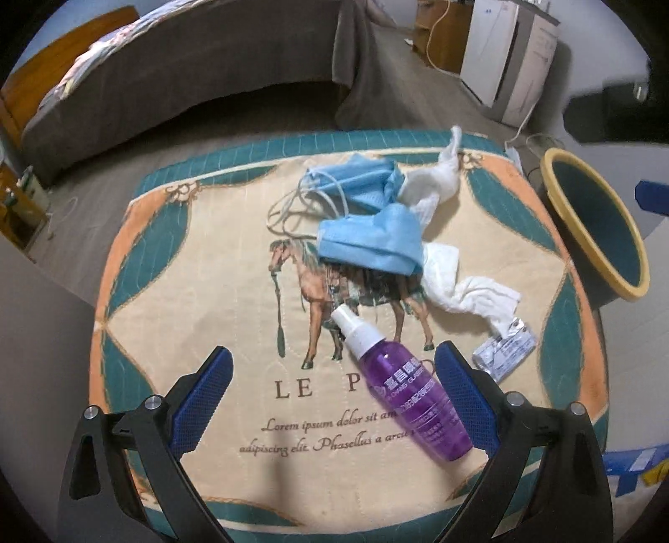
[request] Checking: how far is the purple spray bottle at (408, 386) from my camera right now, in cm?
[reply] 13.2 cm
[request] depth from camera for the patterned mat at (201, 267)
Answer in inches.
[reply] 8.0 in
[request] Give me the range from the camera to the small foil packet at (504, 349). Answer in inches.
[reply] 6.0 in
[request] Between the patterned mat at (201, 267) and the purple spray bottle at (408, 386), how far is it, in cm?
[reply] 18.6 cm
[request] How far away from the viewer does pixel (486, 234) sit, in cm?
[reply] 20.8 cm
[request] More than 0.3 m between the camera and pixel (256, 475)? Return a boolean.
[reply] false
